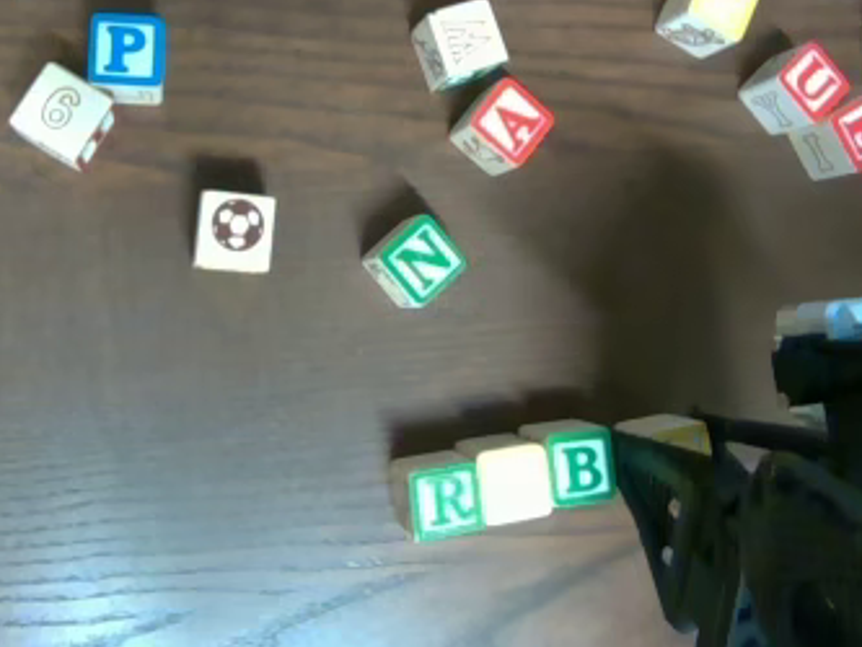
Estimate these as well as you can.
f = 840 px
**Not the length, the width: how wide is the pale block located at x=236, y=216 in mm? Roughly is fine. Format: JSON**
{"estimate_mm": 30}

**what's the real distance the red-lettered cube located at x=508, y=122 to the pale block located at x=236, y=216
Answer in mm. Roughly is fine. Format: JSON**
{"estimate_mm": 125}

**how wide would u say the red-lettered cube located at x=508, y=122 is
Answer in mm. Roughly is fine. Format: JSON**
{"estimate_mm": 39}

